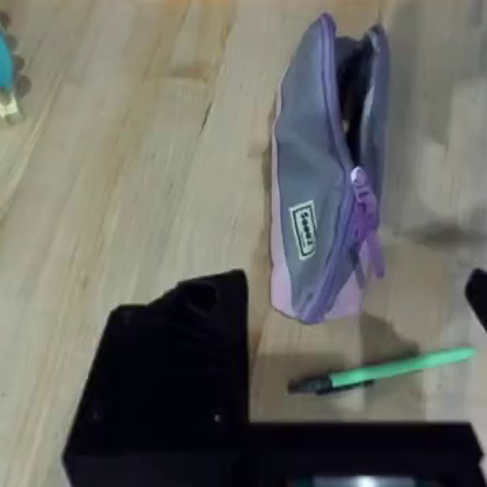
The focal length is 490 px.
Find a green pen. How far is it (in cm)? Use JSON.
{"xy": [338, 380], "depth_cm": 36.5}
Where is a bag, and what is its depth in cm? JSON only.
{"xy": [333, 92], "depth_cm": 32.9}
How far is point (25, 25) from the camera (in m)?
0.47
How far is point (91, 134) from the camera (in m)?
0.43
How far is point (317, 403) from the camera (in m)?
0.37
